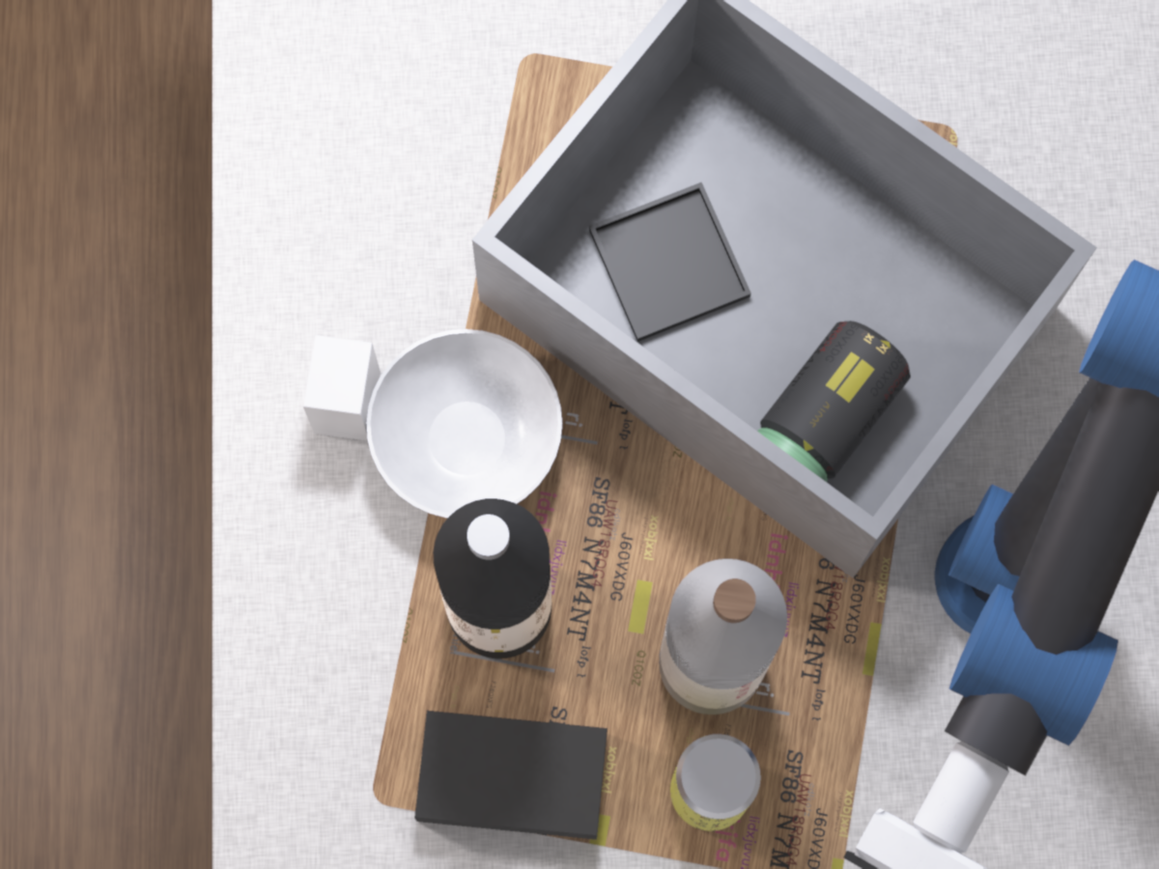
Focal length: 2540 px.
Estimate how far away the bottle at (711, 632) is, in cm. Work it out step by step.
Actual size ≈ 8.4 cm
Opposite edges: (669, 611), (770, 661)
Size in the image = √((770 − 669)² + (661 − 611)²) = 113 px
Distance from the camera = focal length × actual size / size in the image = 2540 × 8.4 / 113 = 188.8 cm
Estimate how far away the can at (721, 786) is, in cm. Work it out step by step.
Actual size ≈ 6.5 cm
Opposite edges: (677, 764), (752, 801)
Size in the image = √((752 − 677)² + (801 − 764)²) = 84 px
Distance from the camera = focal length × actual size / size in the image = 2540 × 6.5 / 84 = 196.5 cm
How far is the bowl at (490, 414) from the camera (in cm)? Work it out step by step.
Actual size ≈ 16.2 cm
Opposite edges: (368, 440), (558, 401)
Size in the image = √((558 − 368)² + (440 − 401)²) = 194 px
Distance from the camera = focal length × actual size / size in the image = 2540 × 16.2 / 194 = 212.1 cm
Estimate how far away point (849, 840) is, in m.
2.088
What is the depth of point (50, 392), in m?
2.830
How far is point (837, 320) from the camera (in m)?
2.187
